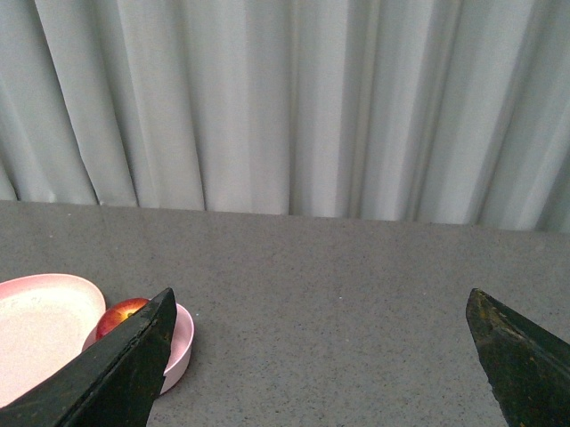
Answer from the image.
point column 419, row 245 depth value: 63.8 cm
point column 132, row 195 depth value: 74.3 cm
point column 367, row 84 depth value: 62.8 cm
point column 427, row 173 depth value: 71.2 cm
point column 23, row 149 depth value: 70.5 cm
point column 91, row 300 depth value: 49.6 cm
